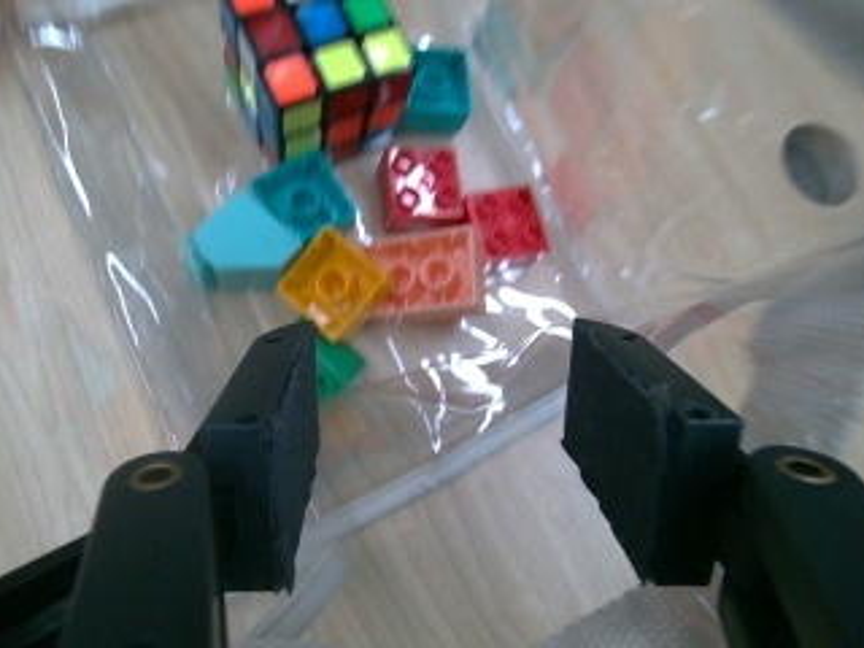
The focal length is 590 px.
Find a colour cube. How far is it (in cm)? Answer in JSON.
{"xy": [319, 52], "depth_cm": 20.6}
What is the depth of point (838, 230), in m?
0.314
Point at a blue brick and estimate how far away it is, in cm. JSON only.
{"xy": [438, 109], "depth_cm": 25.2}
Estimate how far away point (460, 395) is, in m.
0.249
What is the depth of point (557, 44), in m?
0.302
